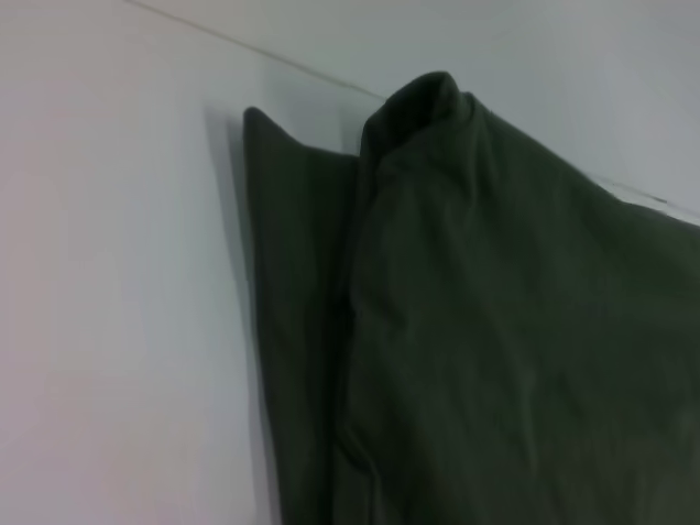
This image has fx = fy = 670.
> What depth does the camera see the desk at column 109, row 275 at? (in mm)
234mm
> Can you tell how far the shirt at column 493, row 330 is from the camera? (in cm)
32.0cm
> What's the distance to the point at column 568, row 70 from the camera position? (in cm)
53.6cm
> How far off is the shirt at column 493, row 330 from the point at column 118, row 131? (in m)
0.188m
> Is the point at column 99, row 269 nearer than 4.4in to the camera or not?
no
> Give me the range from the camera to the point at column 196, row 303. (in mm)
248mm
